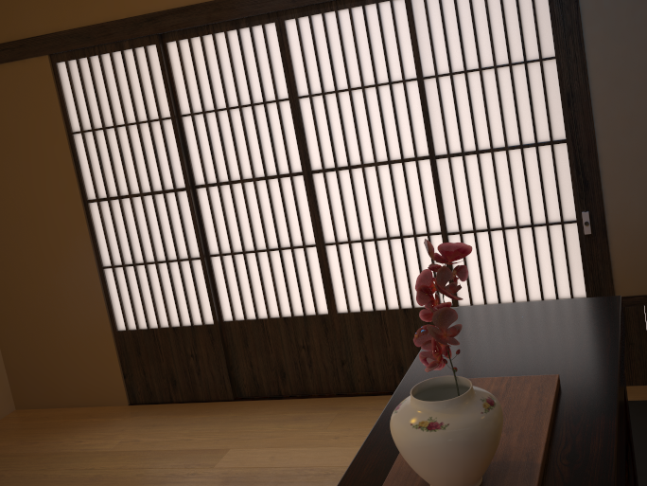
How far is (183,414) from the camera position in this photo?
4648 millimetres

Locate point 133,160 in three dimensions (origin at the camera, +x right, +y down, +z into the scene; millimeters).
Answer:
(-1008, -441, 4541)

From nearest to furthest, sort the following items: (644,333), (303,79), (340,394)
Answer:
(644,333) < (340,394) < (303,79)

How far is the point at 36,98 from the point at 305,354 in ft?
6.59

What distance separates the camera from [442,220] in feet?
13.2

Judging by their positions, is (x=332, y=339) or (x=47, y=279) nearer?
(x=332, y=339)

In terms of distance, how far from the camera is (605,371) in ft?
5.84

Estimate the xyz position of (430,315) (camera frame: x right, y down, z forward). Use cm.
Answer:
(19, 13, 151)

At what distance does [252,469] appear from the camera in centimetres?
385

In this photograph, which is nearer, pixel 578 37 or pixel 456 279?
pixel 456 279

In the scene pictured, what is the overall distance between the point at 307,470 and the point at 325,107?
1706 millimetres

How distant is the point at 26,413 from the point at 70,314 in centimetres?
70

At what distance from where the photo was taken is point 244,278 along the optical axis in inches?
271

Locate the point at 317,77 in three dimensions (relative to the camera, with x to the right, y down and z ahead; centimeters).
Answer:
(-5, -124, 626)

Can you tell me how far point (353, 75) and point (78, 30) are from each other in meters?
2.26

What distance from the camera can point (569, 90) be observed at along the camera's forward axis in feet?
12.0

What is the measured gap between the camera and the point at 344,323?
440 cm

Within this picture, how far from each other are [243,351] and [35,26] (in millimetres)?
2056

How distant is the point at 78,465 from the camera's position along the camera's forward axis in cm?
427

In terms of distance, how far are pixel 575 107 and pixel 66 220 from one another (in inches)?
111

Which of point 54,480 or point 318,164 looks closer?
point 54,480

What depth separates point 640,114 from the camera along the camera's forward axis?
11.7 feet

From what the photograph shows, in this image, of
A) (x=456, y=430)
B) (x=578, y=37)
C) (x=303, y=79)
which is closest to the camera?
(x=456, y=430)
